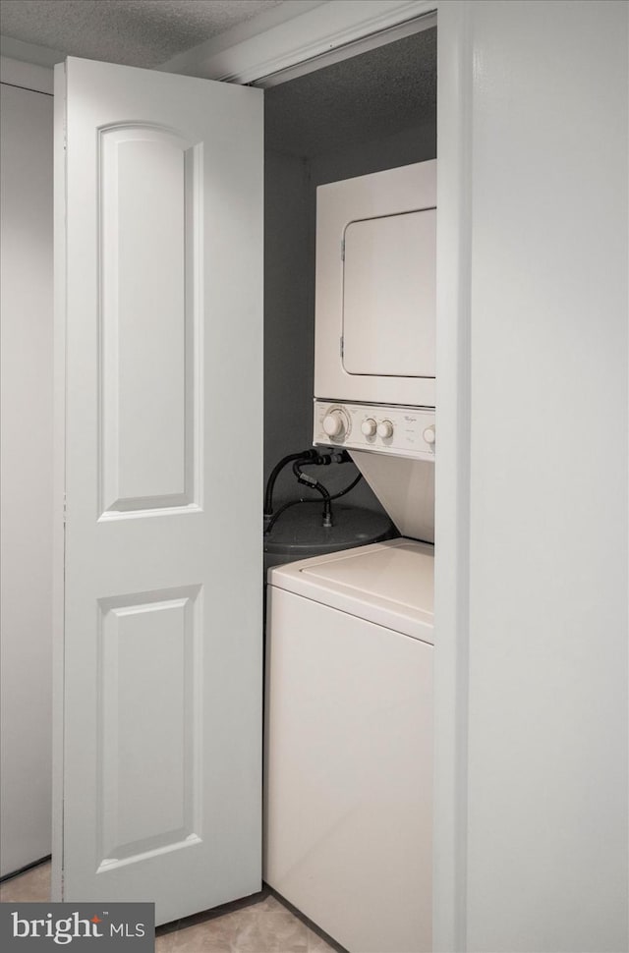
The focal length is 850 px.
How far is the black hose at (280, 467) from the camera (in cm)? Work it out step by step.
Opposite edges: (315, 451), (263, 516)
True size ≈ 26.4 cm
Size in pixels = √((315 − 263)² + (516 − 451)²) = 83 px
Distance = focal length × true size ÷ size in pixels = 850 × 26.4 ÷ 83 = 270.4 cm
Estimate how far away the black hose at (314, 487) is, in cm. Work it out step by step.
Opposite edges: (296, 462), (332, 526)
True size ≈ 22.8 cm
Size in pixels = √((332 − 296)² + (526 − 462)²) = 73 px
Distance = focal length × true size ÷ size in pixels = 850 × 22.8 ÷ 73 = 265.5 cm
